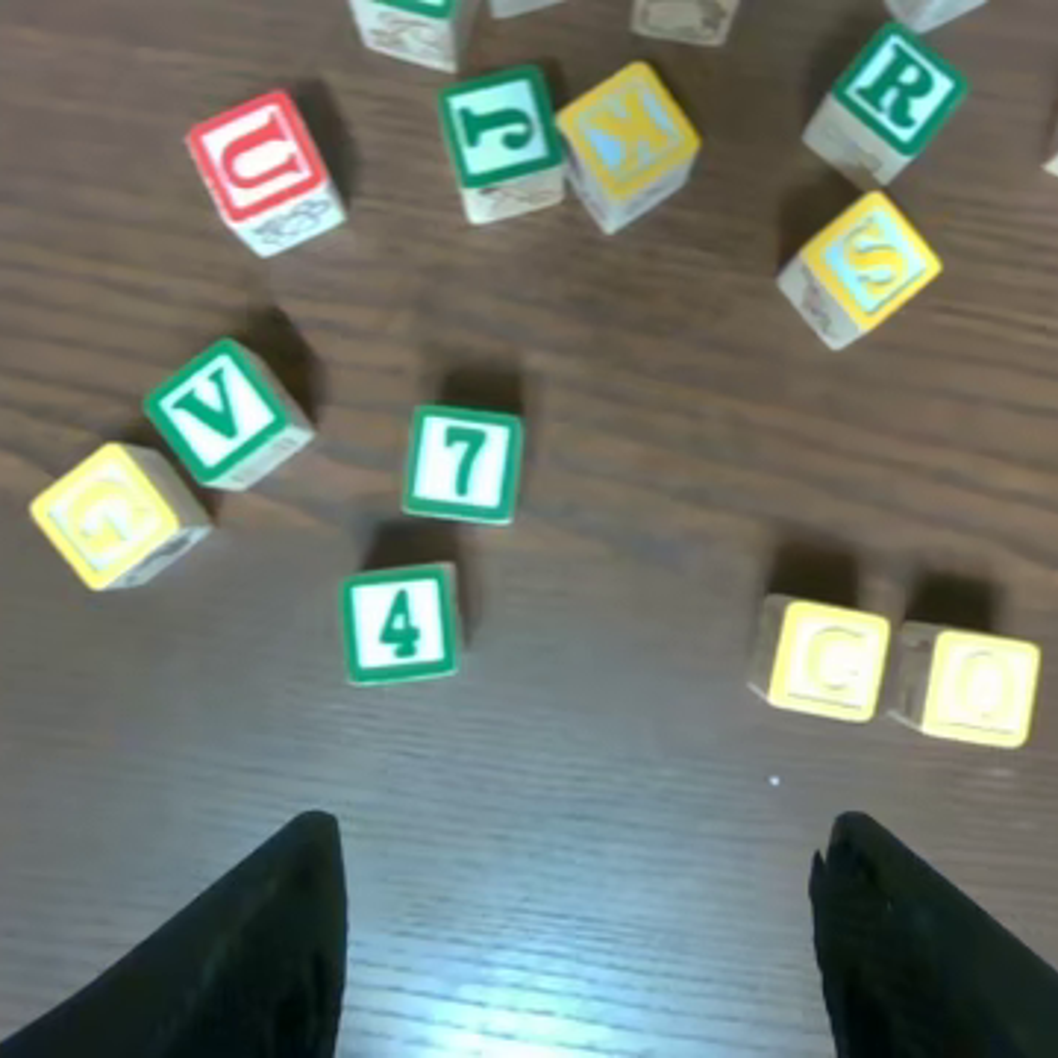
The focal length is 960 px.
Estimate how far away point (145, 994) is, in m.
0.063
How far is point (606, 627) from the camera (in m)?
0.294
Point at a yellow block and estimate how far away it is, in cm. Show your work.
Pixel: (833, 648)
Edge pixels: (819, 715), (840, 609)
Size in the image = √((840 − 819)² + (715 − 609)²) = 108 px
Physical size ≈ 3.0 cm
Distance = focal length × physical size / size in the image = 960 × 3.0 / 108 = 26.7 cm
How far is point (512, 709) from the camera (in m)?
0.293
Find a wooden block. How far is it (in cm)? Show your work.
Pixel: (865, 265)
Edge pixels: (803, 317), (912, 226)
Size in the image = √((912 − 803)² + (317 − 226)²) = 142 px
Physical size ≈ 3.9 cm
Distance = focal length × physical size / size in the image = 960 × 3.9 / 142 = 26.4 cm
